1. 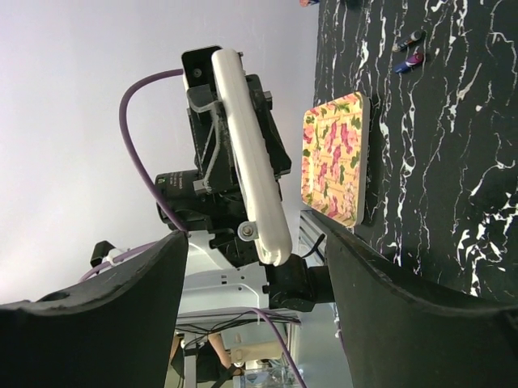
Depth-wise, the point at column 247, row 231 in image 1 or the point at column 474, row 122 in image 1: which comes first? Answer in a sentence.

The point at column 247, row 231 in image 1 is closer to the camera.

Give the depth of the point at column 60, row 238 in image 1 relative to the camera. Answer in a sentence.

It's about 77.2 cm away.

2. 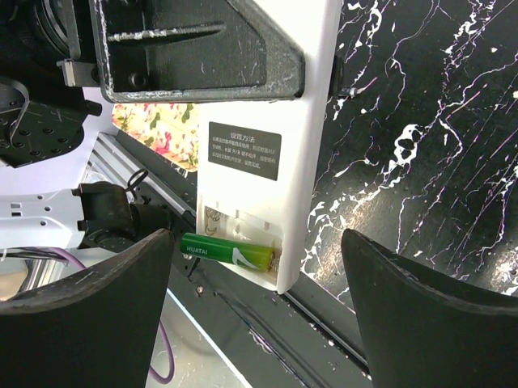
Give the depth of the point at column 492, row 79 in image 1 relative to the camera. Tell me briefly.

Close to 26.8 cm.

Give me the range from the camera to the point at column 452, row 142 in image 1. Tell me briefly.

31.4 cm from the camera.

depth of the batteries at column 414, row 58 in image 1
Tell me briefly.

35.9 cm, roughly.

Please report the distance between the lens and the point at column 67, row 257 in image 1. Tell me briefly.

Around 78.6 cm.

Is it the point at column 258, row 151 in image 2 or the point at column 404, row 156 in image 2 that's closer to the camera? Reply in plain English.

The point at column 258, row 151 in image 2, by the look of it.

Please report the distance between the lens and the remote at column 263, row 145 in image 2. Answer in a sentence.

That's 11.6 cm.

